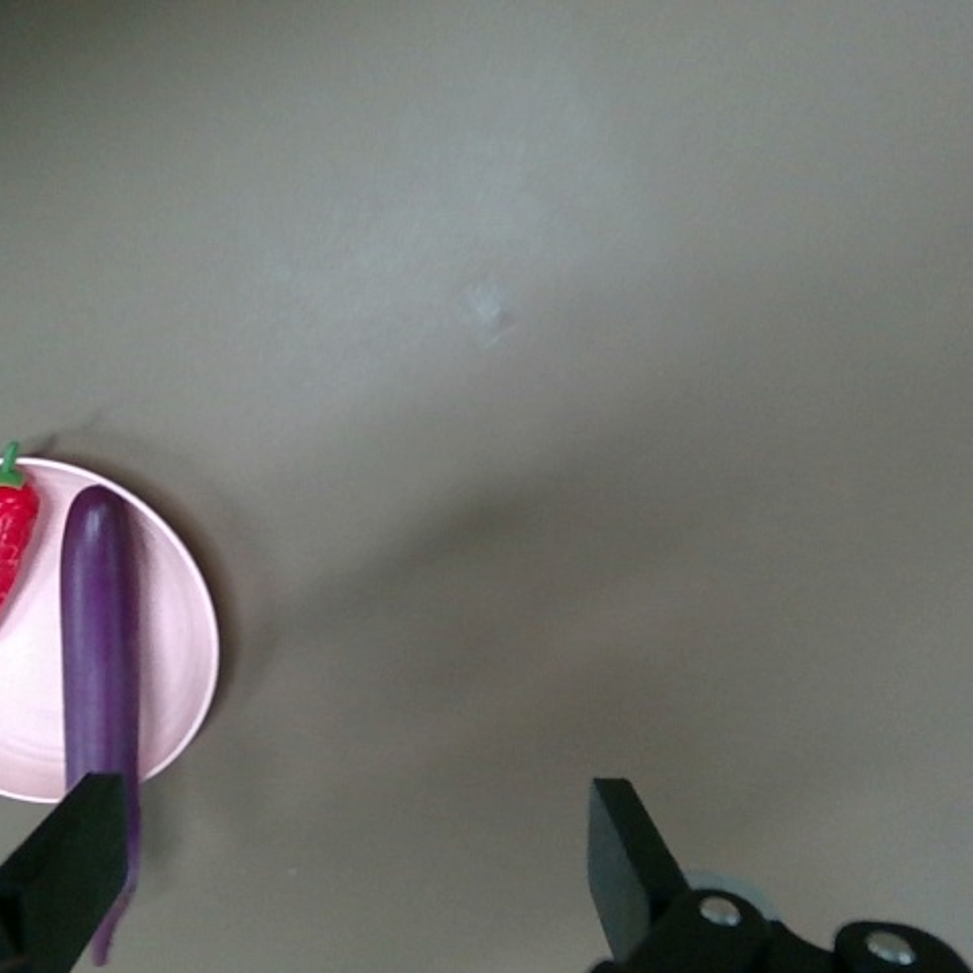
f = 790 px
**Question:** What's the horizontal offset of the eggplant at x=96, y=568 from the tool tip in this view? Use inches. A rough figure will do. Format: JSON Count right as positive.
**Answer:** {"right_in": -6}

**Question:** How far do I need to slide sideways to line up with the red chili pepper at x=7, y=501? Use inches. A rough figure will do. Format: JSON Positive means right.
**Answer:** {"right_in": -8}

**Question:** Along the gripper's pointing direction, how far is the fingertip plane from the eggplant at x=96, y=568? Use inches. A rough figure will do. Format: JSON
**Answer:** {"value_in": 9}

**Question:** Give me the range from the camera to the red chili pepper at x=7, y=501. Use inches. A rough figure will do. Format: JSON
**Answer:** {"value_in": 16}

